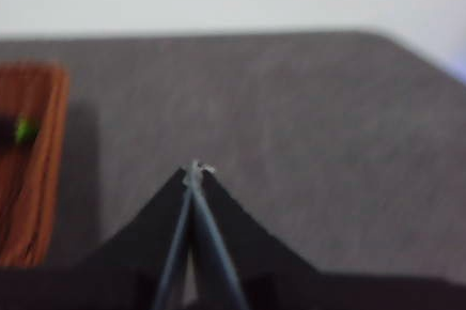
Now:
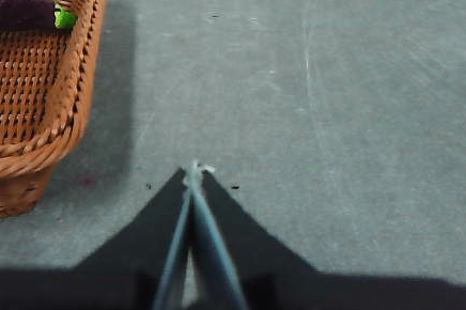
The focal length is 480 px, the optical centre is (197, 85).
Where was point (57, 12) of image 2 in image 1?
[17, 127]
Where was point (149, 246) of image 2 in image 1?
on the gripper
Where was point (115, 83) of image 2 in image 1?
[80, 190]
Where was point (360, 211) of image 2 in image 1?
hidden
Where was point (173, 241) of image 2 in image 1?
on the gripper
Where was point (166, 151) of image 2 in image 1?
hidden
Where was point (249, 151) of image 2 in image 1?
hidden
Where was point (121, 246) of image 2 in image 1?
on the gripper
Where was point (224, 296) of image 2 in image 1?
on the gripper
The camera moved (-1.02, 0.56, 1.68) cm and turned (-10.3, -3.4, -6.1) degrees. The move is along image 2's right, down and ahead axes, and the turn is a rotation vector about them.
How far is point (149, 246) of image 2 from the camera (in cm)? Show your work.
Match in image 1: it moves with the camera, so can't triangulate
Estimated depth: about 8.5 cm
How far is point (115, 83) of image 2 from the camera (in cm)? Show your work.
Match in image 1: (80, 190)
Lens distortion: small
Without the rotation = (80, 190) rotated by (10.3, 3.4, 6.1) degrees = (106, 90)
Disparity in x = 106 - 115 = -9 px, too small to triangulate
Estimated depth: about 37.4 cm
